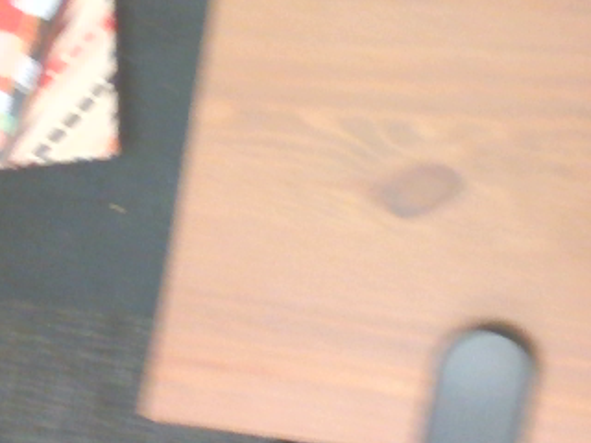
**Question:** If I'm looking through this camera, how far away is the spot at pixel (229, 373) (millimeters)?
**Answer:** 448 millimeters.

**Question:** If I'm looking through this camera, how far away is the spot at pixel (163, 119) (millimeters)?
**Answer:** 444 millimeters.

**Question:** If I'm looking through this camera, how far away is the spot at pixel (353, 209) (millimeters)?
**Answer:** 430 millimeters.

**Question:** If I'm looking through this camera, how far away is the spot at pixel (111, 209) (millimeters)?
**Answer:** 452 millimeters.

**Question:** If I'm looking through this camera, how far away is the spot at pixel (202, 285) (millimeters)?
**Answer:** 447 millimeters.

